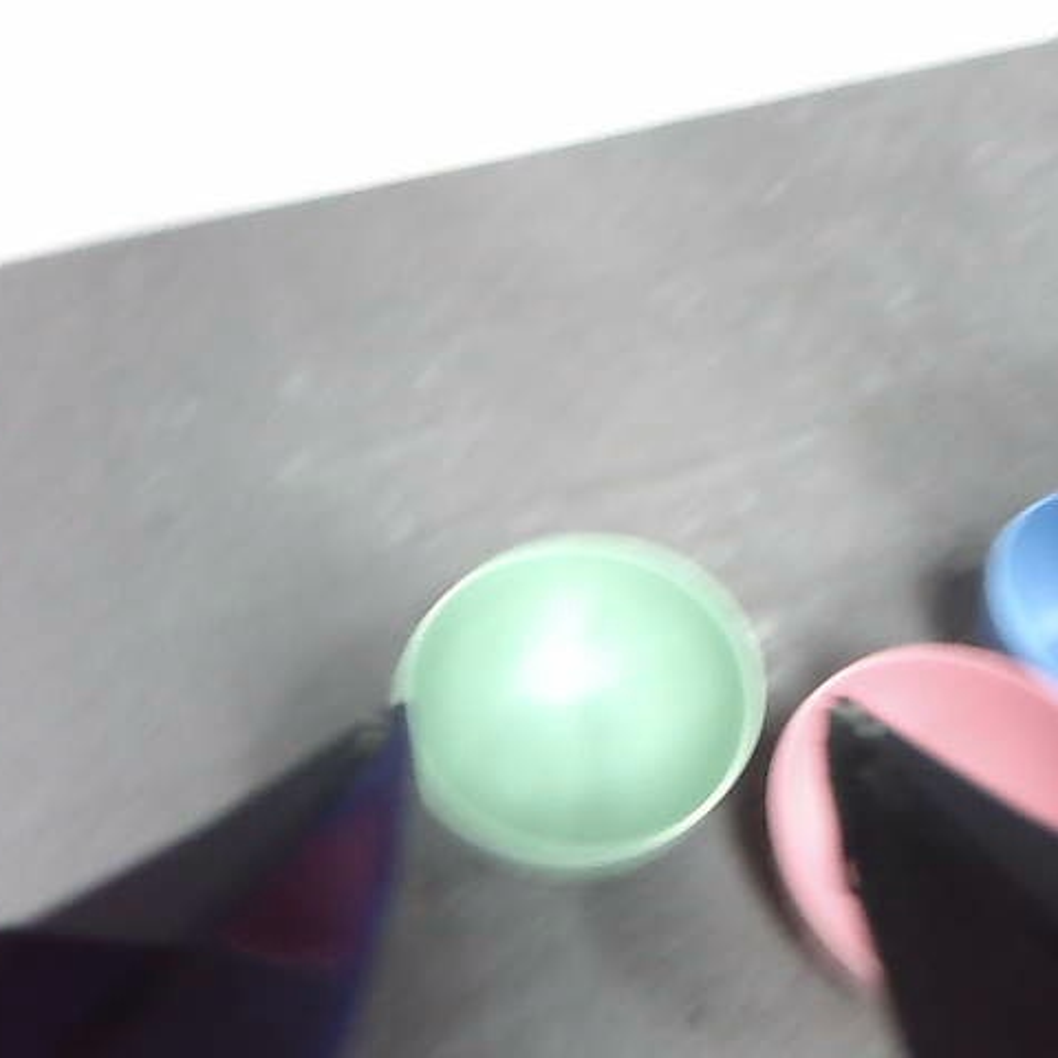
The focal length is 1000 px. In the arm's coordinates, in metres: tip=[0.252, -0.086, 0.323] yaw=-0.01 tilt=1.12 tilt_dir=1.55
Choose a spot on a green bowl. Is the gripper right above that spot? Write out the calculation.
Green bowl: pixel (578, 697)
Going straight down, the gripper lands: below the image
Gap right in the image: about -0.013 m
Gap up in the image: about 0.208 m
Image right, in the arm's axes = (cos(yaw), sin(yaw)) = (cos(-0.01), sin(-0.01)) = (1.000, -0.010)
Image up, in the arm's axes = (-sin(yaw), cos(yaw)) = (0.010, 1.000)
Move = gap right * image right + gap up * image up = -0.013 * (1.000, -0.010) + 0.208 * (0.010, 1.000) = (-0.011, 0.208) m
New position = tip + move = (0.252, -0.086) + (-0.011, 0.208) = (0.241, 0.122) m
Distance to move = sqrt((-0.011)^2 + 0.208^2) = 0.208 m
Lined up (within 0.02 m)? 0.208 >= 0.02, so no
